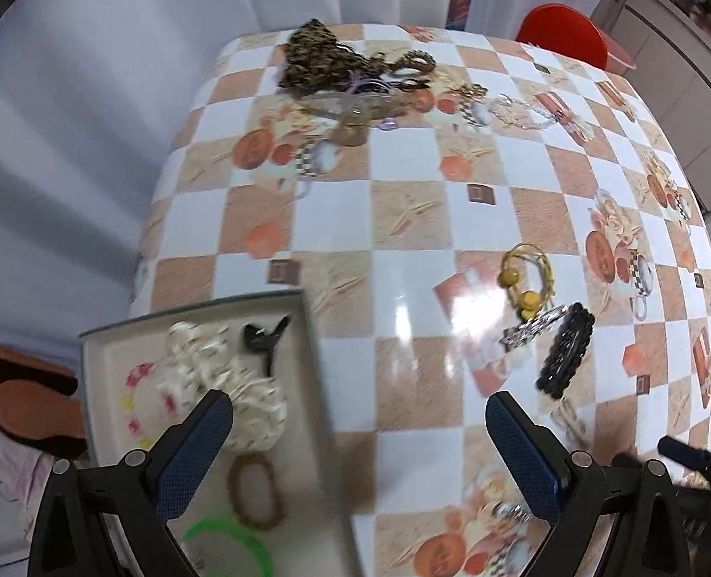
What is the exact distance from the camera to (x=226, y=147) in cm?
26.7

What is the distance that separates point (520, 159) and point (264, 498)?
371 millimetres

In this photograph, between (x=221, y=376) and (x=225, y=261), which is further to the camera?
(x=225, y=261)

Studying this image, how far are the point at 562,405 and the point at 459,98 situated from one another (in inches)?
12.63

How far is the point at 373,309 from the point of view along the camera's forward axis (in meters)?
0.220

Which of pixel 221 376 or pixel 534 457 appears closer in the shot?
pixel 534 457

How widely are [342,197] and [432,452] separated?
20.9cm

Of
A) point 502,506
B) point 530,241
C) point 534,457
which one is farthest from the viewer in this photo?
point 530,241

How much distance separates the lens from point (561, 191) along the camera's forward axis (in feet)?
0.804

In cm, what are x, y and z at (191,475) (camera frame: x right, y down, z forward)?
(-4.9, 5.4, 6.9)

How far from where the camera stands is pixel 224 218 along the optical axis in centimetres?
24.3

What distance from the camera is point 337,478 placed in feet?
0.604

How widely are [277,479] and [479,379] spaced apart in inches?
6.41

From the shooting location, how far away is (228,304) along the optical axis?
193 millimetres

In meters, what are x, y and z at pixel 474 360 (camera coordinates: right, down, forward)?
(0.087, 0.052, 0.207)

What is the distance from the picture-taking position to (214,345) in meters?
0.177

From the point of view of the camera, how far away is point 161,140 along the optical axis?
30.3 cm

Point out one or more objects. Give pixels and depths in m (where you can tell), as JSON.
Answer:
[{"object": "shallow grey box", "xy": [306, 343]}, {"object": "black clip", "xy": [264, 338], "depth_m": 0.196}, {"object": "red chair", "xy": [565, 35]}, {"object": "brown hair tie", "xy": [256, 490]}, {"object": "green band", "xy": [231, 555]}, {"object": "pink bead bracelet", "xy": [139, 403]}]
